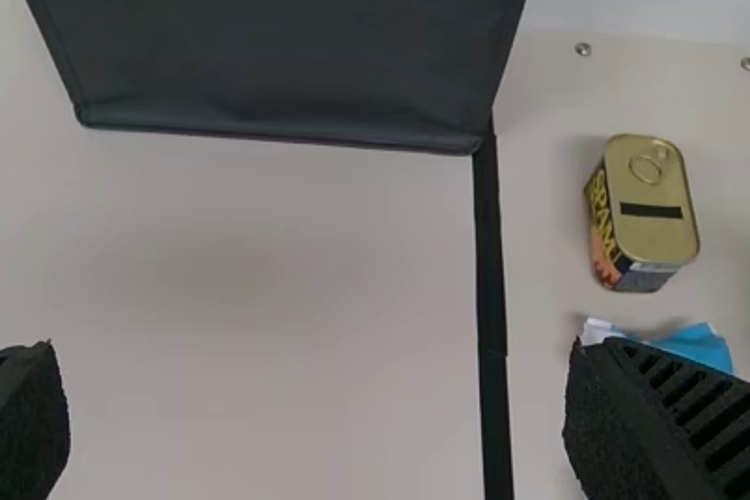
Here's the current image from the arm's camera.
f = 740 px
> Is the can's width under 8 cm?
Yes
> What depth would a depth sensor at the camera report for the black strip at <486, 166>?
Approx. 53.6 cm
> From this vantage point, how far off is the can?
Approx. 48.2 cm
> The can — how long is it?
Approx. 11.0 cm
